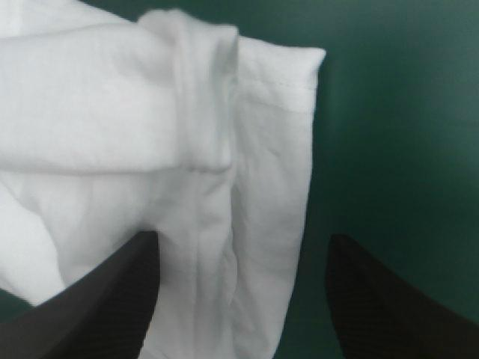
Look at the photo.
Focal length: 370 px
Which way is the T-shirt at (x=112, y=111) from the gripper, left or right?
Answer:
Going by the photo, left.
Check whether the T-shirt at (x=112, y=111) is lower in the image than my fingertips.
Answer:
No.
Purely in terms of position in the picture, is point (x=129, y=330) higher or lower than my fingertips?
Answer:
In the picture, point (x=129, y=330) appears lower than the fingertips.
